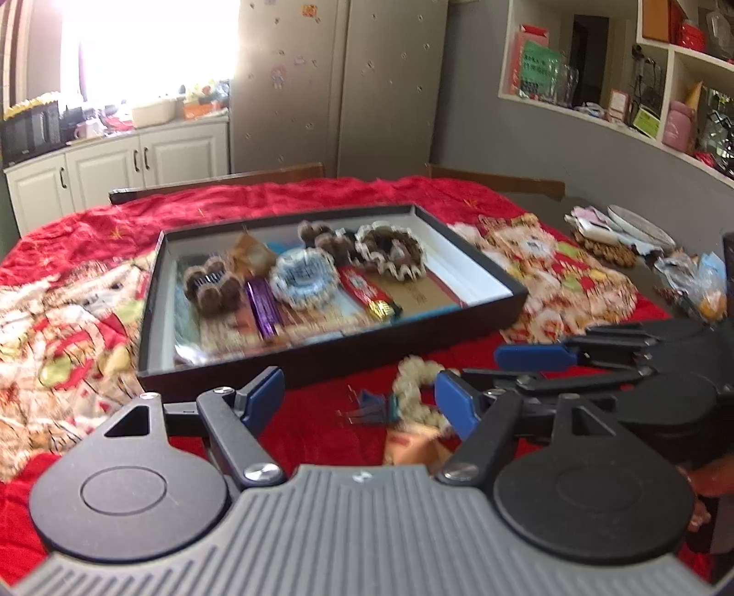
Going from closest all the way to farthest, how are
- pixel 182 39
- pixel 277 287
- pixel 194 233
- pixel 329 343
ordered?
1. pixel 329 343
2. pixel 277 287
3. pixel 194 233
4. pixel 182 39

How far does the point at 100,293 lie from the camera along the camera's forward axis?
0.286 m

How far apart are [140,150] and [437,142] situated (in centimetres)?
147.9

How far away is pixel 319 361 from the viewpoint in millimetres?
223

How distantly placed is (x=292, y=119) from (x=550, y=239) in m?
1.116

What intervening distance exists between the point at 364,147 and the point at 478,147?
19.59 inches

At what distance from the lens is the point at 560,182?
865 millimetres

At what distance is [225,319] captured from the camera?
0.272 meters

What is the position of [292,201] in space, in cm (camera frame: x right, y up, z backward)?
(-11.0, 14.1, -51.3)

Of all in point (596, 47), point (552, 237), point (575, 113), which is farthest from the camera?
point (596, 47)

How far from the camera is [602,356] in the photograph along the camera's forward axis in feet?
0.556

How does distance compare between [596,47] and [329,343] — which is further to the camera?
[596,47]

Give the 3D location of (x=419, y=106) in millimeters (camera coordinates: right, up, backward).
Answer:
(254, 842, -1378)

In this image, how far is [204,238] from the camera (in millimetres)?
349

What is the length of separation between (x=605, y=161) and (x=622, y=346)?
97.7 centimetres

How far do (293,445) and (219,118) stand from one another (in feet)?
5.413

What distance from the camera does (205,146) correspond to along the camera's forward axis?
143.5 cm

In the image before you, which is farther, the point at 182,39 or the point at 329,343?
the point at 182,39

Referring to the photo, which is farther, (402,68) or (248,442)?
(402,68)

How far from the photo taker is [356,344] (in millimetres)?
227

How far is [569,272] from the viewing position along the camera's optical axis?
0.412 meters

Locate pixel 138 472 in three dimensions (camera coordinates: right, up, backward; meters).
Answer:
(-0.046, -0.037, -0.051)

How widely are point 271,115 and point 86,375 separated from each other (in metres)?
1.250
